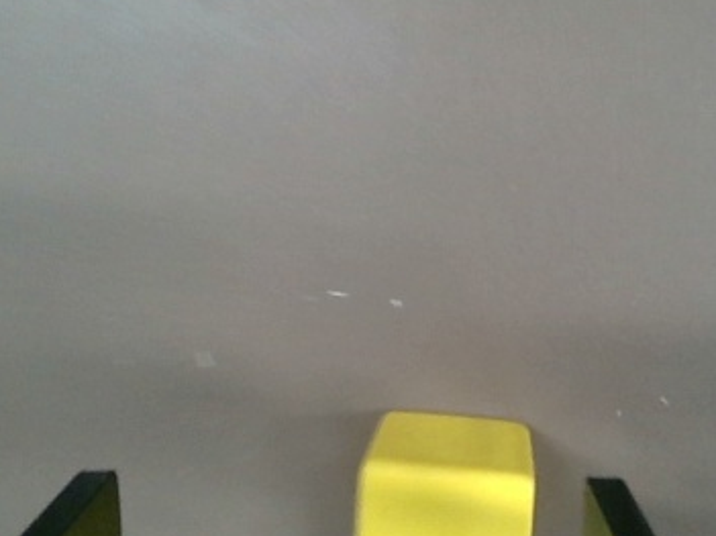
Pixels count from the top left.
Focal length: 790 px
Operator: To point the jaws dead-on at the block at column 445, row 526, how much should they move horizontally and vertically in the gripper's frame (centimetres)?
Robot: Right 2.1 cm, down 3.4 cm
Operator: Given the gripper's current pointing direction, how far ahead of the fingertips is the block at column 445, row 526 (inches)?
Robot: 1.9 in
